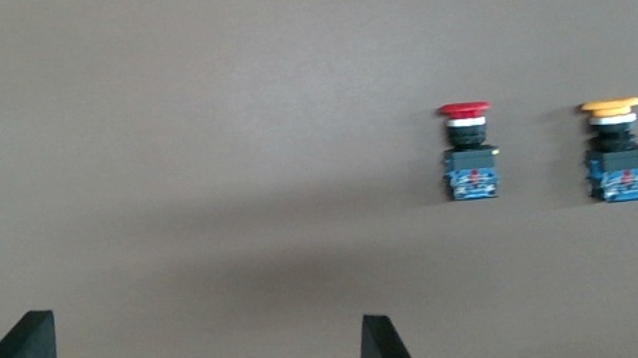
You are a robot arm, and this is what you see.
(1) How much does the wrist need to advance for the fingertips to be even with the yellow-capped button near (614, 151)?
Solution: 0.246 meters
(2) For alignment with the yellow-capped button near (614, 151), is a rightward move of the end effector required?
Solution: Yes
